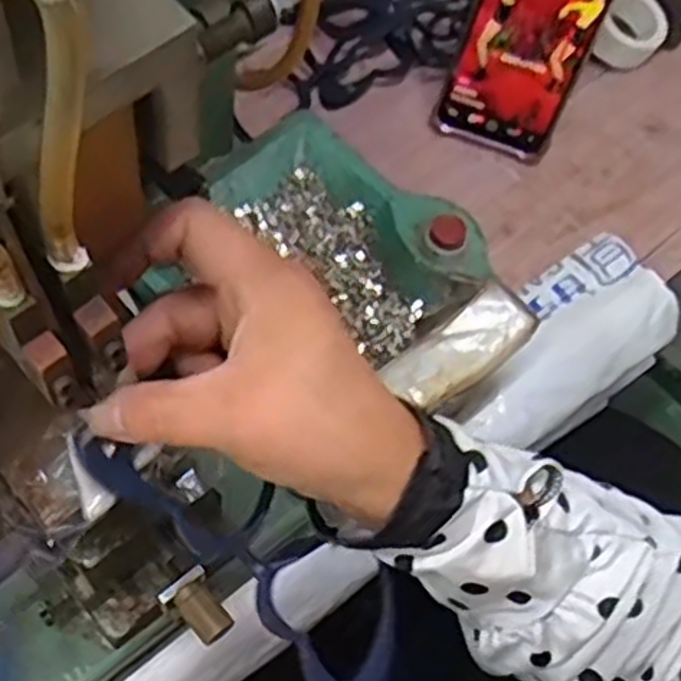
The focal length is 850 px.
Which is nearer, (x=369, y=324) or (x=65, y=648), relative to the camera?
(x=65, y=648)

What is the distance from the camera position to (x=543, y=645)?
335 mm

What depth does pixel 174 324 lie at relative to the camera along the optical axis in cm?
29.2

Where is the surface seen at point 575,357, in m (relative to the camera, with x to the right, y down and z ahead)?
(0.143, 0.015, 0.569)

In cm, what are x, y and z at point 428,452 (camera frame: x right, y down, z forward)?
(2.7, 3.7, 28.2)

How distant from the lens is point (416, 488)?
28.1 cm

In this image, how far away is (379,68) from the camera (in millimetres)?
675

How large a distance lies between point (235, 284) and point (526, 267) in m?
0.357

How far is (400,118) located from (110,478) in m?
0.423

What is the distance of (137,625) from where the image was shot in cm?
38.4

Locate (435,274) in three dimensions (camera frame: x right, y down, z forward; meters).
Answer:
(0.050, -0.034, 0.502)

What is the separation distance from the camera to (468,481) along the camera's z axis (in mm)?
293

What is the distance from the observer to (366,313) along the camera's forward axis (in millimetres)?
495

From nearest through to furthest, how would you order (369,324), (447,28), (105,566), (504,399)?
(105,566) → (369,324) → (504,399) → (447,28)

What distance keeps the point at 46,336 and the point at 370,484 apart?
112mm

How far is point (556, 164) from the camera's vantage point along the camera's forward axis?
0.646 meters

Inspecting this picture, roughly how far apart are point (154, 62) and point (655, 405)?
1.378 m

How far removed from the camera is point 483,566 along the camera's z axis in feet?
0.981

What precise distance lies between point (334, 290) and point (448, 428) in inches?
8.09

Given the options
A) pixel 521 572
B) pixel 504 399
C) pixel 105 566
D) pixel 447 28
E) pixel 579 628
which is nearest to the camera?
pixel 521 572

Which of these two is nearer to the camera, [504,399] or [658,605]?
[658,605]

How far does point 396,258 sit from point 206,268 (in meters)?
0.243

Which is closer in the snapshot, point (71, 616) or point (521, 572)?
point (521, 572)
